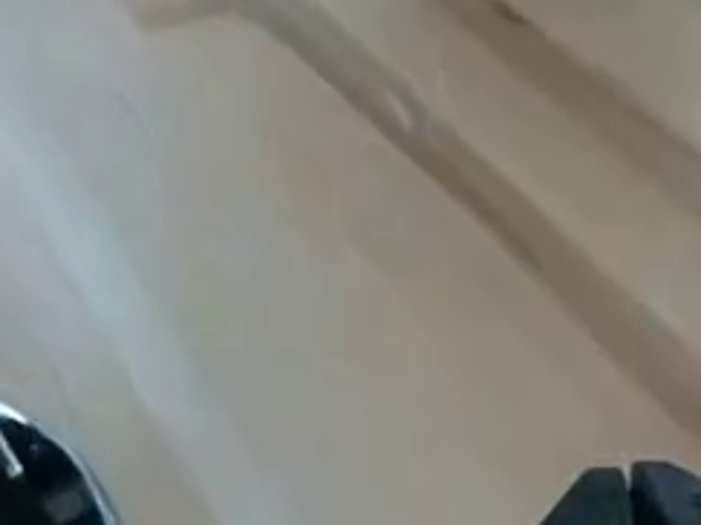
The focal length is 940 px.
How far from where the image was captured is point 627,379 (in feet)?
0.54

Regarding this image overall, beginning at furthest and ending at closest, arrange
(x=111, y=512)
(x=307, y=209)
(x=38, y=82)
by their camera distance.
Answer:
(x=38, y=82)
(x=307, y=209)
(x=111, y=512)

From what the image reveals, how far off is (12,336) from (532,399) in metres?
0.09

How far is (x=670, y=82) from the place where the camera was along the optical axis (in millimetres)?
232

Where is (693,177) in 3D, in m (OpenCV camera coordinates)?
(0.077, -0.020, 0.204)

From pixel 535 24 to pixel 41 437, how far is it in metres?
0.17

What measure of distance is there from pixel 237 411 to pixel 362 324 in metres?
0.03

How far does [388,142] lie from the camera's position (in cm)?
21.9

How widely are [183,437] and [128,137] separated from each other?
3.40 inches

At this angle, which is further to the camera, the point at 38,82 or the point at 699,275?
the point at 38,82

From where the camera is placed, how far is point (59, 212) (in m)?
0.21

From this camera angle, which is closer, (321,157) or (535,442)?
(535,442)

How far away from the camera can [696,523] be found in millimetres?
81

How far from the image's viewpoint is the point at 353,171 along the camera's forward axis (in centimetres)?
21.3

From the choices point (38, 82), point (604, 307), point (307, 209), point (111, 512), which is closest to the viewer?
point (111, 512)

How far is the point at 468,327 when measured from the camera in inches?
6.93

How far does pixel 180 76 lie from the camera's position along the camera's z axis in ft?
0.80

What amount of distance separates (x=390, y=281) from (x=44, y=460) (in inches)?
2.71

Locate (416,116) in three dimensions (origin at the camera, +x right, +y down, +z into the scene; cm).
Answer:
(1.6, -3.4, 22.6)

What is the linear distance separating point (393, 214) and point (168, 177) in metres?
0.05

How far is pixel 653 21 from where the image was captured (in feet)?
0.83

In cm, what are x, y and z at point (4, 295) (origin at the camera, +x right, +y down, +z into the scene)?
(-6.2, 0.7, 19.1)
